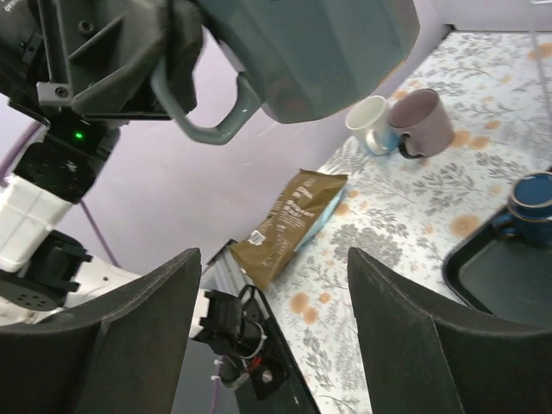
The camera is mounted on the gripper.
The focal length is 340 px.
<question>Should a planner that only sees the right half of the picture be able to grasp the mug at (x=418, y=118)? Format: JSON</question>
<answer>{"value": "yes"}</answer>
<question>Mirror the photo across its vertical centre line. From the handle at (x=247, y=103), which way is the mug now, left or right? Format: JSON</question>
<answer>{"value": "left"}</answer>
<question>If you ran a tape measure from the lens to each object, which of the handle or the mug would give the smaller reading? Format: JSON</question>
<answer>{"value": "the handle"}</answer>
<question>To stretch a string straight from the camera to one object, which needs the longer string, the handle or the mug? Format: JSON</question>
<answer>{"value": "the mug"}</answer>
